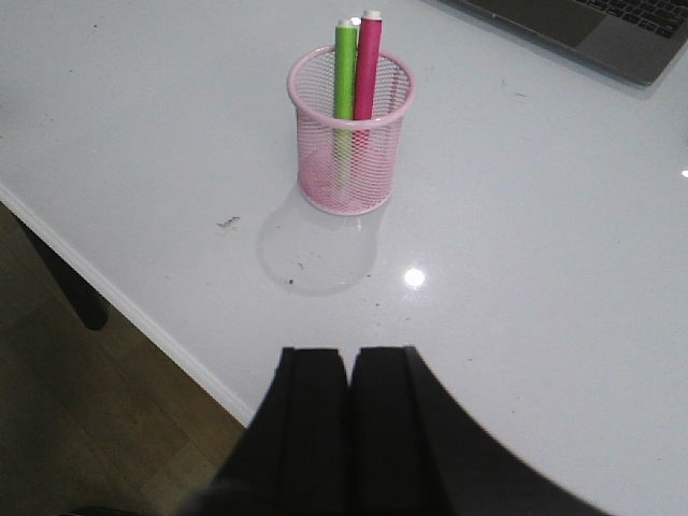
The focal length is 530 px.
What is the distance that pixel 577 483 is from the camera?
0.315 m

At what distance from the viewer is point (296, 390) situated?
99 millimetres

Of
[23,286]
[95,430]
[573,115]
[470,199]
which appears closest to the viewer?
[470,199]

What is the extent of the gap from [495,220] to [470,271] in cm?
5.6

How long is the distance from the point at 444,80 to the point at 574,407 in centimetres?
33.5

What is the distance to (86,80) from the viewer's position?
0.518 m

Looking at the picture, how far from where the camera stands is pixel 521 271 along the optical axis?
0.401 m

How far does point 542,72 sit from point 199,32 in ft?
1.183

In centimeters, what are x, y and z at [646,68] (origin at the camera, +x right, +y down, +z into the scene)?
(30.9, -17.9, 54.0)

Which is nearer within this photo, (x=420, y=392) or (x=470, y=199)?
(x=420, y=392)

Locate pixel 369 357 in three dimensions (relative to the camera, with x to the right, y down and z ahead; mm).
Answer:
(6, 24, 113)

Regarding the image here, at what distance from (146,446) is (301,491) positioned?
1.182 metres

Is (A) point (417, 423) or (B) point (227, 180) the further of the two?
(B) point (227, 180)

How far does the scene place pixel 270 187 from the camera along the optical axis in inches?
17.49

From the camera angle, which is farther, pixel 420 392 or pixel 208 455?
pixel 208 455

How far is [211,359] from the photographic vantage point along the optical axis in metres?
0.354

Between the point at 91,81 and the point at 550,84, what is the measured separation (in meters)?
0.452

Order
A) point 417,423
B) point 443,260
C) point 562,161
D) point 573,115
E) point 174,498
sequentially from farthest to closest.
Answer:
point 174,498 → point 573,115 → point 562,161 → point 443,260 → point 417,423

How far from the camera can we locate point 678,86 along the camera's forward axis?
53.8 cm

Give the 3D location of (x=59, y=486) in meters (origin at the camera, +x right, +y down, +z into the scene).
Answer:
(-0.562, 0.482, 1.068)

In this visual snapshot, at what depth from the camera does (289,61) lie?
1.790ft

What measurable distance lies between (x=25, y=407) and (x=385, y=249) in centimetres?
109.4

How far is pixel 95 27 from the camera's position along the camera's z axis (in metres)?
0.568
